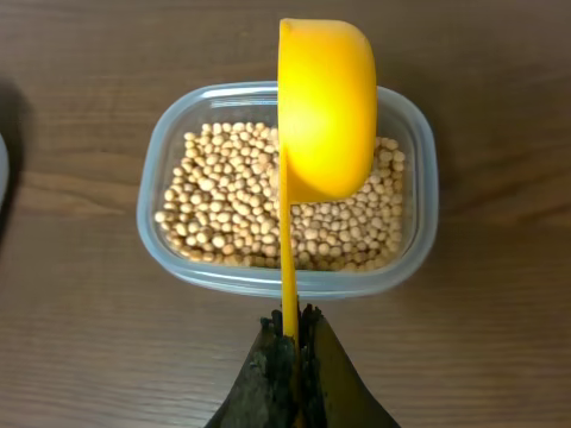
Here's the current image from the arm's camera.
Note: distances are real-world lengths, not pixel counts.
the spot at pixel (293, 392) to the spot at pixel (478, 162) dist = 255 millimeters
camera proximity the spot at pixel (211, 345) vs the spot at pixel (139, 174) = the spot at pixel (211, 345)
which nearer the spot at pixel (35, 131) vs the spot at pixel (478, 162) = the spot at pixel (478, 162)
depth to the spot at pixel (119, 259) = 282 millimeters
range the spot at pixel (139, 174) to the spot at pixel (211, 345) = 142 millimeters
depth to the spot at pixel (293, 392) = 67 millimeters
estimated depth of the spot at pixel (391, 168) = 231 millimeters
